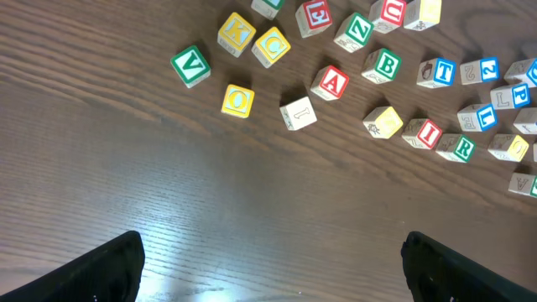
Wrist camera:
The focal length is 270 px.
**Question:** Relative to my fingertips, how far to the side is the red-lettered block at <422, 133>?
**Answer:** Roughly 20 cm right.

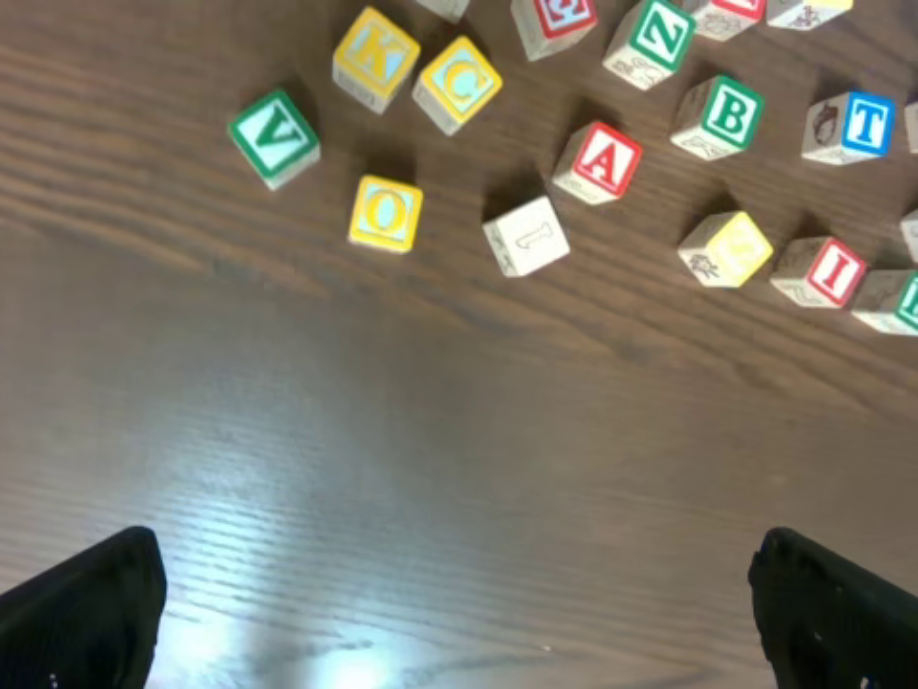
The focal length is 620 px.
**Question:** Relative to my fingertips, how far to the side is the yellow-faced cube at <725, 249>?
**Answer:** Roughly 14 cm right.

